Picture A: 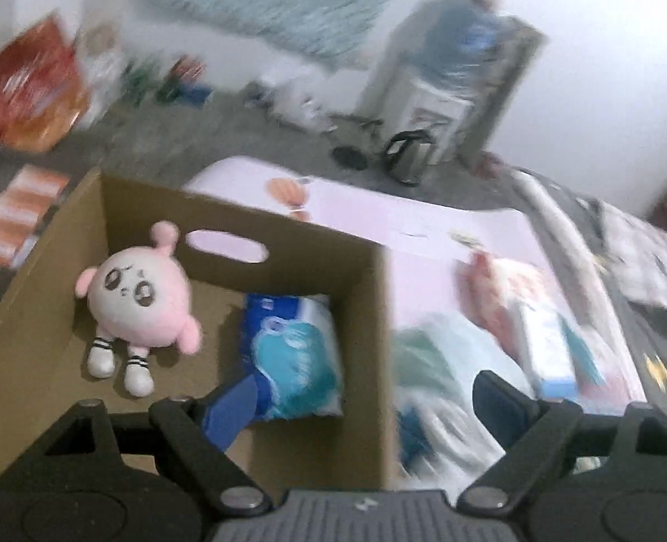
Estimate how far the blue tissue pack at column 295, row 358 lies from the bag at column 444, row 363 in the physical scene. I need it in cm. 13 cm
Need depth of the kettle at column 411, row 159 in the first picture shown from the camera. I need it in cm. 156 cm
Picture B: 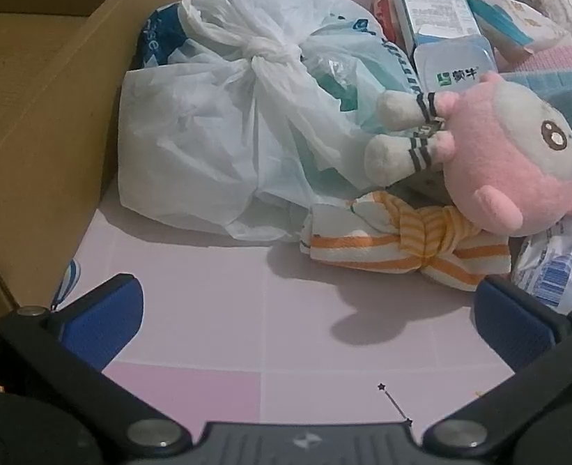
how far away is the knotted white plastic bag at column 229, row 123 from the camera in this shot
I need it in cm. 30 cm
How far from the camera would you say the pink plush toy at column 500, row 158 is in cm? 24 cm
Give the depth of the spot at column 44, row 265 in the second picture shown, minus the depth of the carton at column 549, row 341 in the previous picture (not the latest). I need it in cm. -18 cm
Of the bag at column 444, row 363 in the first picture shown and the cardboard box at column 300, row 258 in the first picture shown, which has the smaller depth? The bag
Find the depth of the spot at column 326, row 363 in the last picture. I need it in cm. 28 cm
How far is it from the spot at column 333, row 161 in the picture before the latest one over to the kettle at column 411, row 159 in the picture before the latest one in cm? 30 cm
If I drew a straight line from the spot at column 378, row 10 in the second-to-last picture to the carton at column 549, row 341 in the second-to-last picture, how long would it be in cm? 155 cm
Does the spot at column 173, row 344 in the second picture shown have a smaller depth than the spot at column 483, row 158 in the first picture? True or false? True
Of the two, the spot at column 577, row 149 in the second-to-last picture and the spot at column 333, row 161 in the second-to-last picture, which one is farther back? The spot at column 577, row 149 in the second-to-last picture
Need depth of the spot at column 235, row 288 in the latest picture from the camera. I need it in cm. 31 cm
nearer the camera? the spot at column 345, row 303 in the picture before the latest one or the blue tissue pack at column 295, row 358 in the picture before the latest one The blue tissue pack at column 295, row 358 in the picture before the latest one
